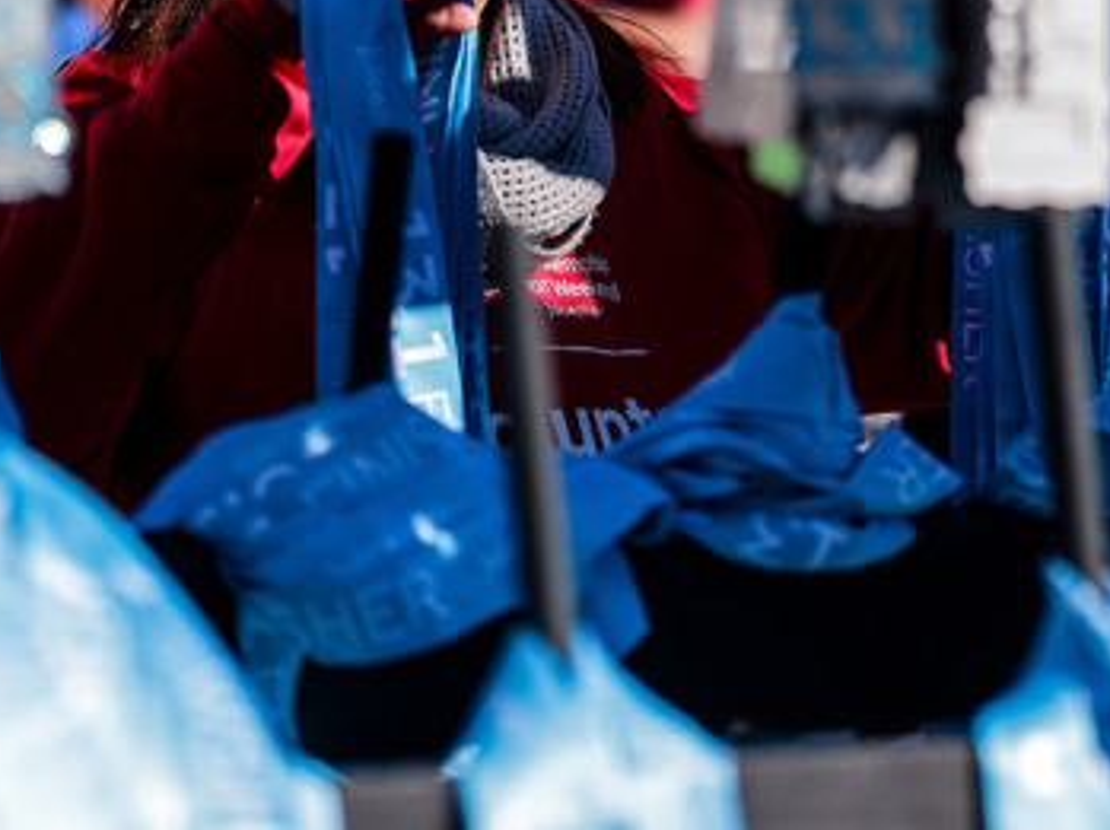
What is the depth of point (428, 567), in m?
6.612
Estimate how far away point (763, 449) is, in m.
6.694
